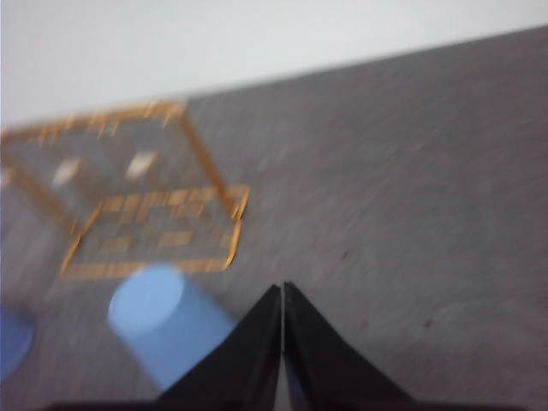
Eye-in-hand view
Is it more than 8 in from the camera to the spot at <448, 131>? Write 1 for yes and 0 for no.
1

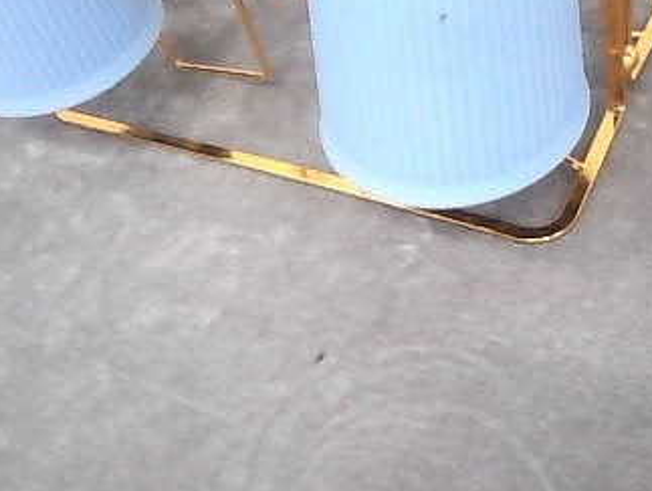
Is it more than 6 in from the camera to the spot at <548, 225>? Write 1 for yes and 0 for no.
1

